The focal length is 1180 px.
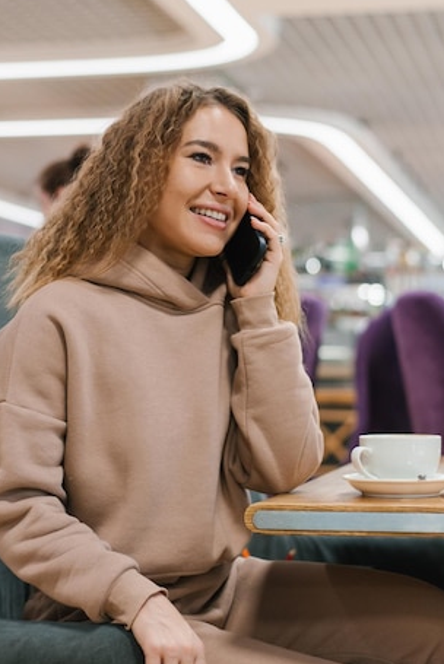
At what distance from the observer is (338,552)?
2.06 meters

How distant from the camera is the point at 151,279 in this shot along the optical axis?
164cm

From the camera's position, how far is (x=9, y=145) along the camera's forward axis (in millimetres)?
11583

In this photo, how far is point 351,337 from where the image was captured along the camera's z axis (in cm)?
1233

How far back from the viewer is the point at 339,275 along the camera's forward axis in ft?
46.2

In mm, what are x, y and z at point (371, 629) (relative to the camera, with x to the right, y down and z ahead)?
(216, 429, 1689)

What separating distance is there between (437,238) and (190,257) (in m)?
16.3

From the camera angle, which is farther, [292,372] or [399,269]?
[399,269]

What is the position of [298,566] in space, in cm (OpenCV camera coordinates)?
(12, 36, 180)

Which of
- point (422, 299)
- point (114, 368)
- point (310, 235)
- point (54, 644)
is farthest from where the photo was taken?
point (310, 235)

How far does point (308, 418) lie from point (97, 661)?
0.54 metres

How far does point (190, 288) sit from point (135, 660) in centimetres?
57

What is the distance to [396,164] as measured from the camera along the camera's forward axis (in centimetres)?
1242

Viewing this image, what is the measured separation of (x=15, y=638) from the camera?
1338 millimetres

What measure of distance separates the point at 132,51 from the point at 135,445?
6.79 metres

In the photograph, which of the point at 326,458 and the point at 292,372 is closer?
the point at 292,372

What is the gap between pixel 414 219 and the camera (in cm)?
1540

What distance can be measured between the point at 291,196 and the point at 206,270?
13.0m

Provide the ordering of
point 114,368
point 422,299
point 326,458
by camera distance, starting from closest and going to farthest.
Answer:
point 114,368
point 422,299
point 326,458

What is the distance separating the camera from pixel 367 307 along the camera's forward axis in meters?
13.6

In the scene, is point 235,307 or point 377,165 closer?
point 235,307

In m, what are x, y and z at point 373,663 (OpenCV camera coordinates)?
(0.22, 0.47, 1.68)

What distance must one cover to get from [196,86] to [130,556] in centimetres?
71
